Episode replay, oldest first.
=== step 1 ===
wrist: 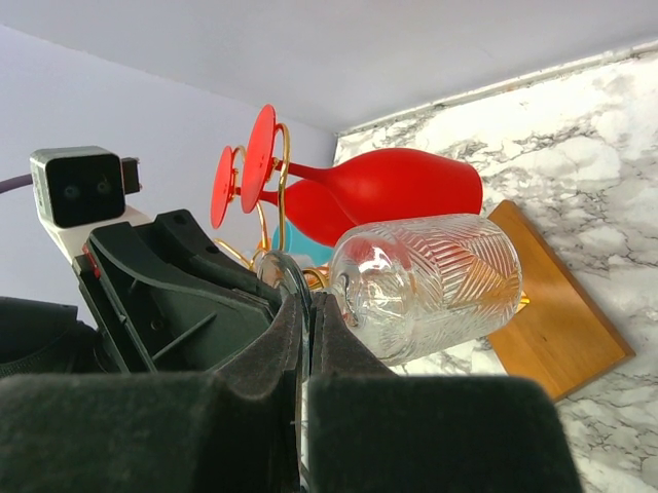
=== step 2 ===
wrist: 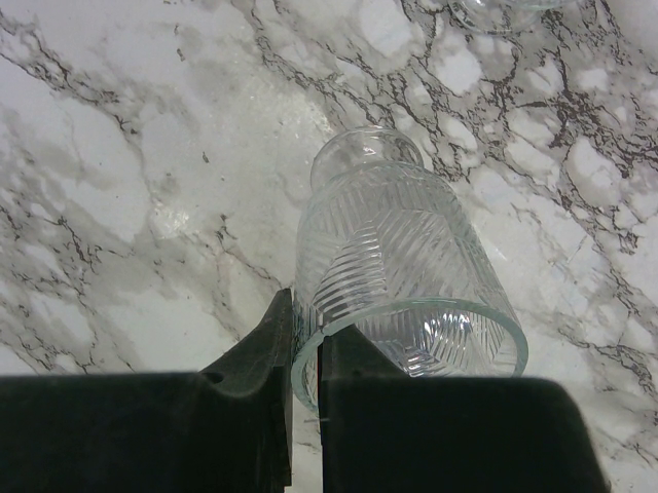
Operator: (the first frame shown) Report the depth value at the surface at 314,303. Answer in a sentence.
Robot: From the lens, the surface at 314,303 is about 0.131 m away.
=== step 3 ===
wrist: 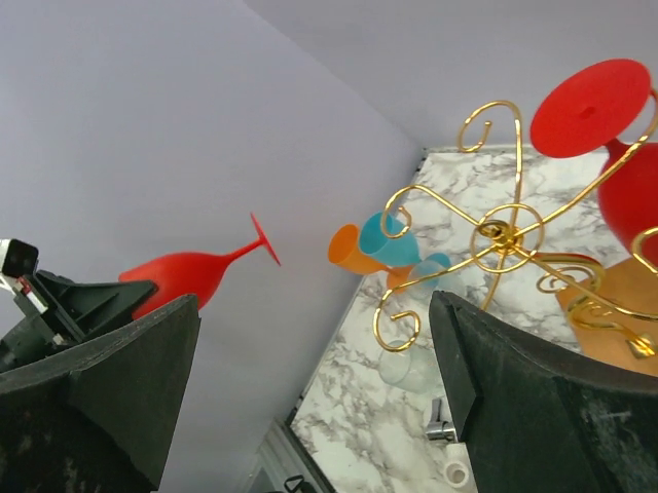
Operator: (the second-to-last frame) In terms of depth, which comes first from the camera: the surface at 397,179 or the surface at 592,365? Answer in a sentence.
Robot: Between the surface at 397,179 and the surface at 592,365, the lens is nearest to the surface at 397,179.
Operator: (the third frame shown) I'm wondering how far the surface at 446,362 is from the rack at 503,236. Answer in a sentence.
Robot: The estimated distance from the surface at 446,362 to the rack at 503,236 is 0.189 m.
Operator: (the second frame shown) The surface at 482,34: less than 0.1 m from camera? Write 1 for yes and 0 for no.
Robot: 0
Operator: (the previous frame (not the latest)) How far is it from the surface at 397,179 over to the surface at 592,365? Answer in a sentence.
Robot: From the surface at 397,179 to the surface at 592,365 it is 0.178 m.
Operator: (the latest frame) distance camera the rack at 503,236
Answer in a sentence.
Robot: The rack at 503,236 has a depth from the camera of 0.294 m.
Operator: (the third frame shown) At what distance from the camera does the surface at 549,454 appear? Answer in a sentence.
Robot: The surface at 549,454 has a depth from the camera of 0.070 m.
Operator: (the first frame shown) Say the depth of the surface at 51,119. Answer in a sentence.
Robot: The distance between the lens and the surface at 51,119 is 0.716 m.
